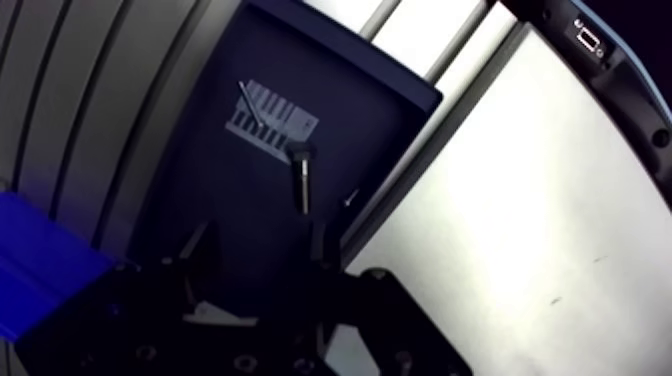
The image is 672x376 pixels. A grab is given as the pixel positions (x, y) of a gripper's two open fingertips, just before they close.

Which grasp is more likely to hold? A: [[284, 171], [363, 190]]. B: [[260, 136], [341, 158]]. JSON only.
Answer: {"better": "B", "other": "misses"}

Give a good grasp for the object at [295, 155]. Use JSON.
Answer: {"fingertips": [[298, 126], [302, 171]]}

